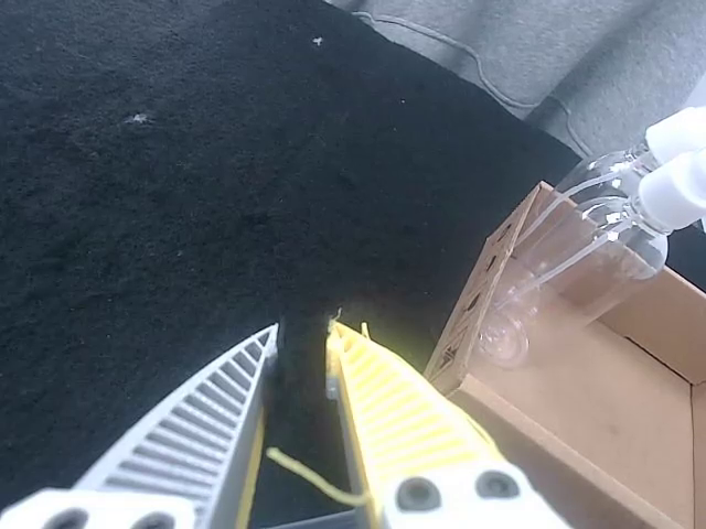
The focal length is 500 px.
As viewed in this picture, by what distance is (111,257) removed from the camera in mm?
227

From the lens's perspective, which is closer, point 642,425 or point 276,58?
point 642,425

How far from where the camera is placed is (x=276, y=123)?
324mm

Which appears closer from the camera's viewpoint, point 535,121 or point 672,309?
point 672,309

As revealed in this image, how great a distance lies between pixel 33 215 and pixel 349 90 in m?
0.234

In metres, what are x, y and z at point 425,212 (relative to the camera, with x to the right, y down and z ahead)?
(0.054, -0.030, 0.321)

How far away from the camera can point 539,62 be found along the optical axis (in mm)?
569

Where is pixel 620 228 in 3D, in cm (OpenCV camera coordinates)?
(12.1, -1.3, 21.8)

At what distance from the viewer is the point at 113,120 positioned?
27.6 centimetres

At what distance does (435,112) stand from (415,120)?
27 millimetres

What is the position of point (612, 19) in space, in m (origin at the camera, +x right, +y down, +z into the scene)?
(0.286, -0.253, 0.528)

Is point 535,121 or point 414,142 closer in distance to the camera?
point 414,142

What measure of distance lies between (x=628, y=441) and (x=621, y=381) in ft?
0.119

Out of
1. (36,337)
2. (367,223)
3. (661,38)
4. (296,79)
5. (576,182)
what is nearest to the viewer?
(36,337)

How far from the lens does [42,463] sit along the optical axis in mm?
171

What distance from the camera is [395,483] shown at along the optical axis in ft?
0.259

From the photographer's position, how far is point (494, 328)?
27.4cm

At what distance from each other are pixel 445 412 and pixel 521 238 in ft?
0.669

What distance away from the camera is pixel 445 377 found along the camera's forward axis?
20.0cm

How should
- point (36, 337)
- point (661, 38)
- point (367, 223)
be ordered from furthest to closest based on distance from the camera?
point (661, 38), point (367, 223), point (36, 337)

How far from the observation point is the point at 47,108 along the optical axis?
264 mm

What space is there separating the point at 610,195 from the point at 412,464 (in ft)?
0.623

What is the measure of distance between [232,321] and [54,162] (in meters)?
0.119
